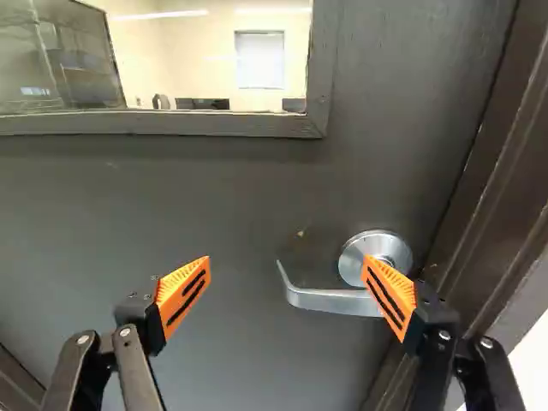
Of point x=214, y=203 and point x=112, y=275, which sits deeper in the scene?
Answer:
point x=112, y=275
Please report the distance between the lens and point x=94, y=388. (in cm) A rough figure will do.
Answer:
9
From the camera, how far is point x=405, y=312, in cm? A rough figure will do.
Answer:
12
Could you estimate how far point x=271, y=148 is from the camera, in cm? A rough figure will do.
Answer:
21
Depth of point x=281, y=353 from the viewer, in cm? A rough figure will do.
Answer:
37
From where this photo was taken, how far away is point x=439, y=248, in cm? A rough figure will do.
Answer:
23
